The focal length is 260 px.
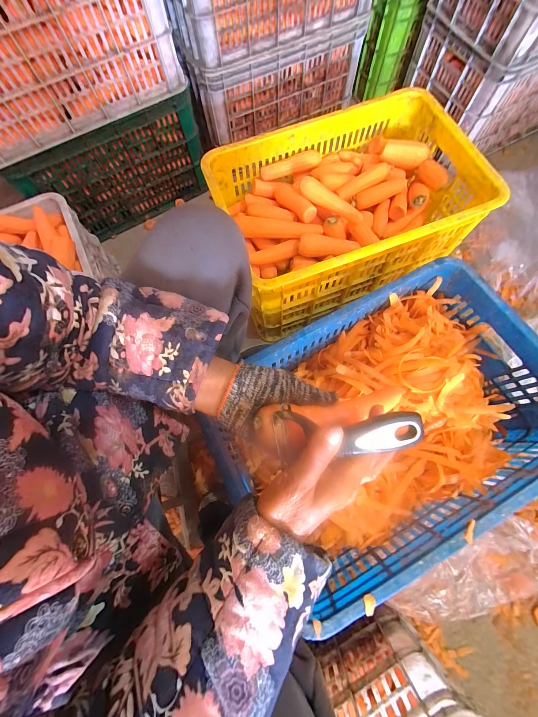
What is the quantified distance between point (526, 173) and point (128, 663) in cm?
130.0

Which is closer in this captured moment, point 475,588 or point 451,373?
point 451,373

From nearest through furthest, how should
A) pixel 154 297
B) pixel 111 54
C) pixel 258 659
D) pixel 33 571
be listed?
pixel 33 571 < pixel 258 659 < pixel 154 297 < pixel 111 54

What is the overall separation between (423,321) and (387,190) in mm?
335

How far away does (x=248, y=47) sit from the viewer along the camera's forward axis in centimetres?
64.6

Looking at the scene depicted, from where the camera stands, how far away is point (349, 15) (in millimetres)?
678

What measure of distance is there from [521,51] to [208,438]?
1.022 meters

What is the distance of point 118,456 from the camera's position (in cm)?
30.3

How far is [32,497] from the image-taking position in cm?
15.7

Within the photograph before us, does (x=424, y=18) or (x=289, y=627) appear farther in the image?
(x=424, y=18)

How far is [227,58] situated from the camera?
0.638m

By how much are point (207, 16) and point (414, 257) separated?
698 mm

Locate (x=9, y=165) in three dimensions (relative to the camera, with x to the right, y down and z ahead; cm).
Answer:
(-55.6, -41.3, 55.9)

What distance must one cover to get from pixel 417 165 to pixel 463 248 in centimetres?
31.9

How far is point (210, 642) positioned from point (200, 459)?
0.472 meters

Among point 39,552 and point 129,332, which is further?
point 129,332

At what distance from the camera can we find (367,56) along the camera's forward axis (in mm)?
845

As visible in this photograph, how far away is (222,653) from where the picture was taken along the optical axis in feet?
0.574

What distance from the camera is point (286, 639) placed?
0.615 ft

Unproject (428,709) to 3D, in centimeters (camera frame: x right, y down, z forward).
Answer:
(18.5, 40.8, 30.3)

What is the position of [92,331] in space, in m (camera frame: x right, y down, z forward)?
(-0.181, -0.028, 0.267)

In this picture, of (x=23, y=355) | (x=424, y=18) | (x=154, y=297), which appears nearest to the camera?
(x=23, y=355)

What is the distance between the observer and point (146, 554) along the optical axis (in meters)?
0.300
